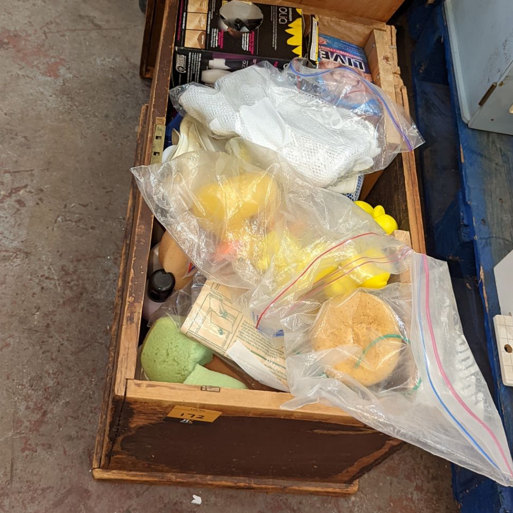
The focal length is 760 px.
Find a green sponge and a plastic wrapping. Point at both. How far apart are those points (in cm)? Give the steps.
Green sponge: pixel (170, 352), depth ~ 81.8 cm
Plastic wrapping: pixel (335, 292), depth ~ 84.2 cm
Difference across the image ~ 18.9 cm
Depth difference = 84.2 - 81.8 = 2.4 cm
Straight-line distance = sqrt(difference across the image**2 + depth difference**2) = sqrt(18.9**2 + 2.4**2) = 19.1 cm
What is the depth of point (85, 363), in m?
1.076
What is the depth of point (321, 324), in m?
0.820
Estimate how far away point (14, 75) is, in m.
1.277
